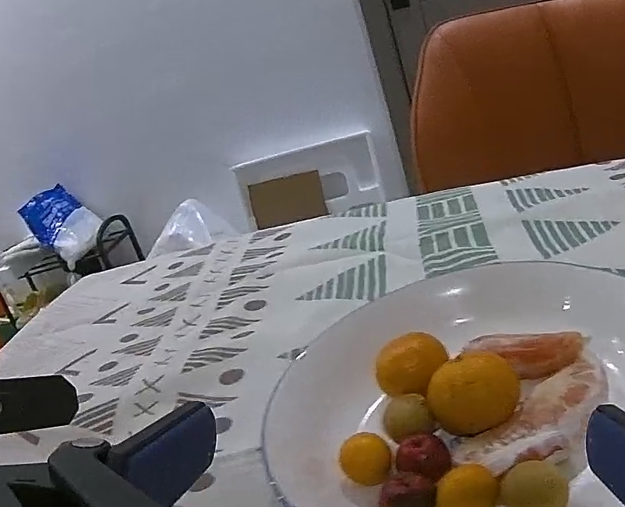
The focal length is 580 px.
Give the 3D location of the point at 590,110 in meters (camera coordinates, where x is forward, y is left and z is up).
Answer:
(0.746, -0.391, 0.208)

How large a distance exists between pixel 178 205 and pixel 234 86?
477 mm

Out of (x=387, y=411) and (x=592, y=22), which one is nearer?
(x=387, y=411)

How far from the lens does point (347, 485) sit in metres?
0.254

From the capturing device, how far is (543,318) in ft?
0.996

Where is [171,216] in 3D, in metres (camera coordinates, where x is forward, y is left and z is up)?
(2.045, 0.506, 0.131)

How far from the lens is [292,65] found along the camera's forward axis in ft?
5.701

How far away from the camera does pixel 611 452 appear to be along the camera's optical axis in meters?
0.107

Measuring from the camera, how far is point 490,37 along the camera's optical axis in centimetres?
75.4

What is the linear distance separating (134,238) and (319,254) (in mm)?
1695

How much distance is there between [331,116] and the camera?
178.4 centimetres

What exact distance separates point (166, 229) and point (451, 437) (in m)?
1.701

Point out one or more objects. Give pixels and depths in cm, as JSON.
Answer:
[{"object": "pale yellow-green fruit", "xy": [534, 491], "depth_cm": 19.9}]

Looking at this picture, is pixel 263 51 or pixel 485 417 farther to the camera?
pixel 263 51

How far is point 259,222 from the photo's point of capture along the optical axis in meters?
1.911

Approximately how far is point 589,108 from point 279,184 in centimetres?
121.5

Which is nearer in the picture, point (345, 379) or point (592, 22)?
point (345, 379)

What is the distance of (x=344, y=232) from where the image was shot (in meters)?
0.554
